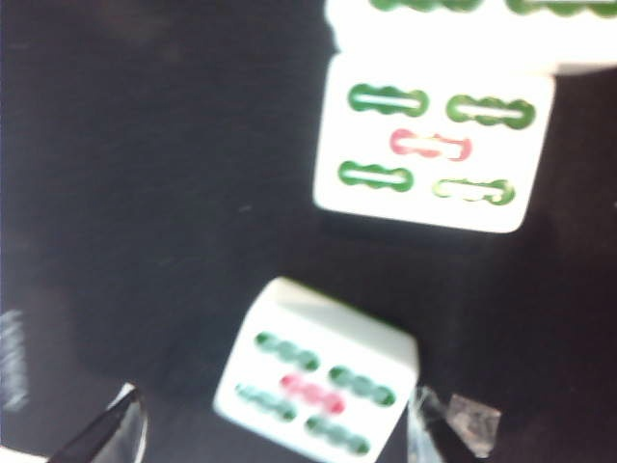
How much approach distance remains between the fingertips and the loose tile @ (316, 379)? 13 millimetres.
